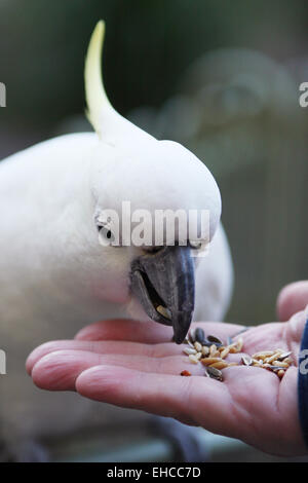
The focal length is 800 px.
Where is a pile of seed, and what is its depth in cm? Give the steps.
Position in the image: (221, 350)
Opposite edges: (184, 348), (291, 364)
Size in pixels = sqrt((291 - 184)**2 + (364 - 348)**2) = 108 px
Physical size ~ 6.0 cm
Depth = focal length * physical size / size in pixels = 800 * 6.0 / 108 = 44.4 cm
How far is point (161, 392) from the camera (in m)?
0.391
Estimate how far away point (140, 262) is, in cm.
41.9
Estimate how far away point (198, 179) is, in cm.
39.7
